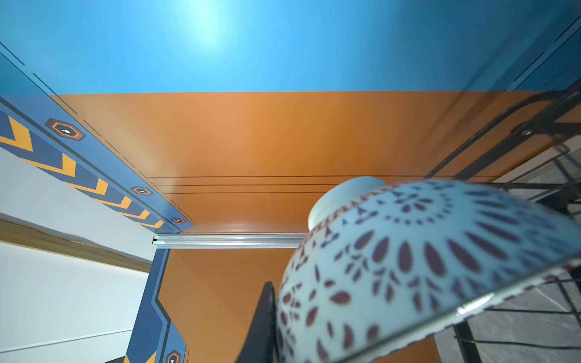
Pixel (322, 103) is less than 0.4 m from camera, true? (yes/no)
yes
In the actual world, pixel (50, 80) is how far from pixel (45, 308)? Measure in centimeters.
~190.6 cm
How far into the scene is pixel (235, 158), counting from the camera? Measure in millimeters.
~385 mm
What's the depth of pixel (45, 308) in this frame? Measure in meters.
~1.330 m
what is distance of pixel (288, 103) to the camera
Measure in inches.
~11.0 in
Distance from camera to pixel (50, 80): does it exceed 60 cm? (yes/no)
no
